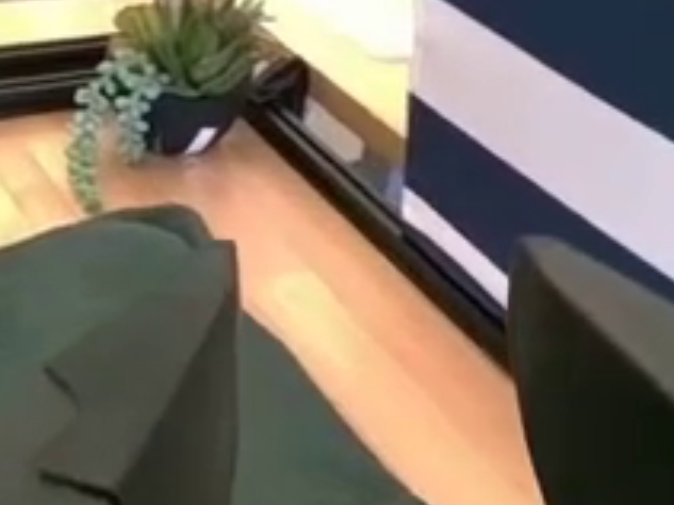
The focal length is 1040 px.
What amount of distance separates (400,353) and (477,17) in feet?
0.627

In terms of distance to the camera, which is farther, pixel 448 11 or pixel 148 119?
pixel 148 119

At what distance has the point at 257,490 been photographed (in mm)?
462

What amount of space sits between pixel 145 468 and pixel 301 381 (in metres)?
0.459

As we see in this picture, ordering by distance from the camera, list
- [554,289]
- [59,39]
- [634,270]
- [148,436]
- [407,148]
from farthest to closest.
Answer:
[59,39]
[407,148]
[634,270]
[554,289]
[148,436]

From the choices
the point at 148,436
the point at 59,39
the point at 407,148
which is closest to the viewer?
the point at 148,436

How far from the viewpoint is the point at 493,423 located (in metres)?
0.560

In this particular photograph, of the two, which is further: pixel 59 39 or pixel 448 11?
pixel 59 39

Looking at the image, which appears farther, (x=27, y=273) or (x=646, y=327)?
(x=27, y=273)

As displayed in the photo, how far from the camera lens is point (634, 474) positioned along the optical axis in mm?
80

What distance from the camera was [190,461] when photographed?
7.2 cm

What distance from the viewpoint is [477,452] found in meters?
0.540

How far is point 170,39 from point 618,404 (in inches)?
24.44

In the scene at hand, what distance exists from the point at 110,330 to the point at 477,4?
467 mm

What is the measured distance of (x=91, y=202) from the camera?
648 mm

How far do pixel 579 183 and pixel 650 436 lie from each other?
44.0 cm

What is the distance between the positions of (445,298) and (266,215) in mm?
133

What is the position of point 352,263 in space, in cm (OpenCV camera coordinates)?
(0.9, 0.5, 65.3)

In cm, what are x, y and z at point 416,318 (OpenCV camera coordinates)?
(4.6, 3.7, 62.0)

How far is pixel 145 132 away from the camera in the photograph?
0.690m

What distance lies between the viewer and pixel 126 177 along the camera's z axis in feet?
2.238

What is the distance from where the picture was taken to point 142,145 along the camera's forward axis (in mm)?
688

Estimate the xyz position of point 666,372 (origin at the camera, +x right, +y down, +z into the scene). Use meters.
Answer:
(0.023, 0.008, 0.077)
